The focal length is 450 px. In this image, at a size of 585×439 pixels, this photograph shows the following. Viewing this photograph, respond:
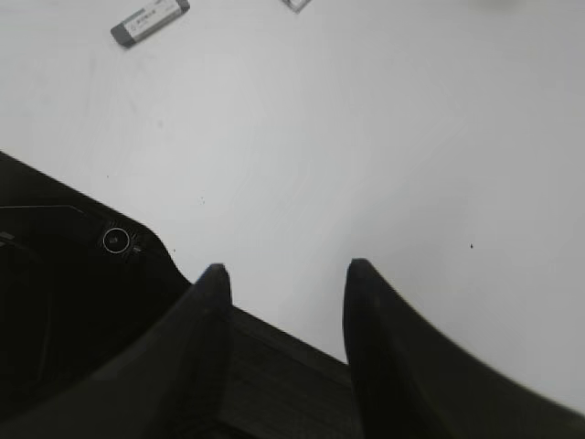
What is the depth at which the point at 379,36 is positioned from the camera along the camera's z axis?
375mm

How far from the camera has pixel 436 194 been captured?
0.377m

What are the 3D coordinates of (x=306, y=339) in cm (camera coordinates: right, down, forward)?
(1.0, 11.2, 36.6)

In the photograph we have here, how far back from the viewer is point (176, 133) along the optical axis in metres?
0.360

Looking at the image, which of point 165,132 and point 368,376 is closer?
point 368,376

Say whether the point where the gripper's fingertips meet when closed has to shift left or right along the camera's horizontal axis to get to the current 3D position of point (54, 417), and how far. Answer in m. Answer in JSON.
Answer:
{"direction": "left", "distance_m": 0.029}

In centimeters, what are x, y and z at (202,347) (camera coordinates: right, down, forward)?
(-1.7, 2.7, 8.3)

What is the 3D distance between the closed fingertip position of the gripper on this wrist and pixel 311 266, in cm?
24.8

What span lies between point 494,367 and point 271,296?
19.7cm

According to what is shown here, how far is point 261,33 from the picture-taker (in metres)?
0.367

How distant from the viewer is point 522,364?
0.380m

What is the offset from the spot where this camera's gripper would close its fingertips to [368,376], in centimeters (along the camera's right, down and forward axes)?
(1.7, 1.2, -2.5)

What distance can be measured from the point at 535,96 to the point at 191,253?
318 mm

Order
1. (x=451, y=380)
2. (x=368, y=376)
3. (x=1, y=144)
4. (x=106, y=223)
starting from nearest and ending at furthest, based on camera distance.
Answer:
1. (x=451, y=380)
2. (x=368, y=376)
3. (x=1, y=144)
4. (x=106, y=223)

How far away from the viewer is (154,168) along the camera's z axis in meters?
0.359

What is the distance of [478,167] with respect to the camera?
14.97 inches

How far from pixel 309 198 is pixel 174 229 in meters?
0.112

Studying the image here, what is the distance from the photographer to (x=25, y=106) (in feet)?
1.153

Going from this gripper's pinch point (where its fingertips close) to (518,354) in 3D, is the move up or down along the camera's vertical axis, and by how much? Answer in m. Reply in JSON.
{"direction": "down", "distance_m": 0.102}

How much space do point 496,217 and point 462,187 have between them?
0.038 m

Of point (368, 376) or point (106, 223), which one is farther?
point (106, 223)

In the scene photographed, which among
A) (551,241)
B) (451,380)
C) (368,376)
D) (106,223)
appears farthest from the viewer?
(106,223)

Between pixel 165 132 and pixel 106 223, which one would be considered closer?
pixel 165 132

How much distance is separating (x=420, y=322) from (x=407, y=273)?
0.972ft

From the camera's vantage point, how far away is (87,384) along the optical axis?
67 mm

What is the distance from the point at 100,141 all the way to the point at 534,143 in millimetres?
359

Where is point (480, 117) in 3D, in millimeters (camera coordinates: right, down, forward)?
(158, -72, 381)
